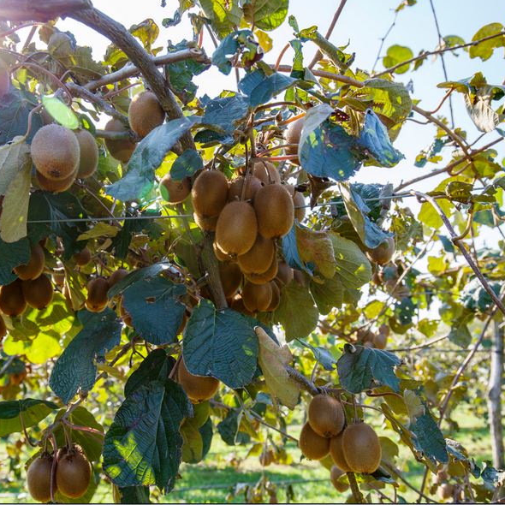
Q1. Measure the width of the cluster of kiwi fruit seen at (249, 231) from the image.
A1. Approximately 118 mm.

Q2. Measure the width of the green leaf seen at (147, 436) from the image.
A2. Approximately 88 mm.

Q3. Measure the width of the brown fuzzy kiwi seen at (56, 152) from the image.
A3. Approximately 54 mm.

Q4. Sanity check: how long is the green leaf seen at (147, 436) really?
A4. It's 136 mm long.

